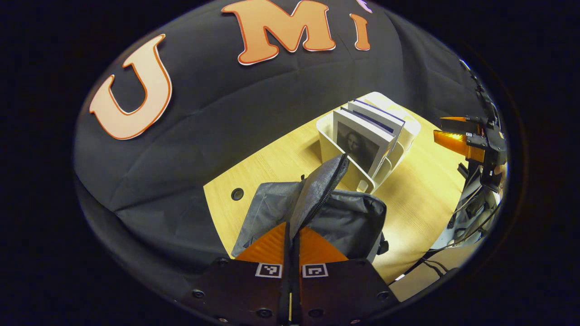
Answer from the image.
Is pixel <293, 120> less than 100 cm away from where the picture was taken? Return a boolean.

True

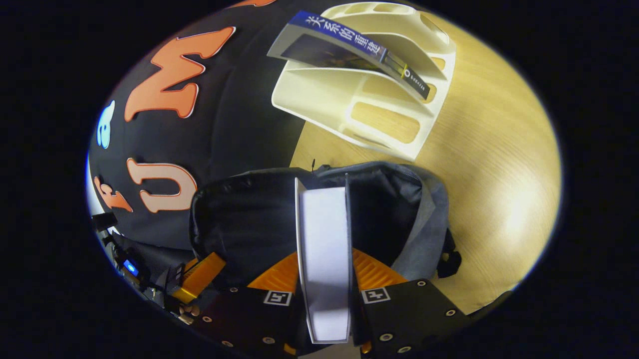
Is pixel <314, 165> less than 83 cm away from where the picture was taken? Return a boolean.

True

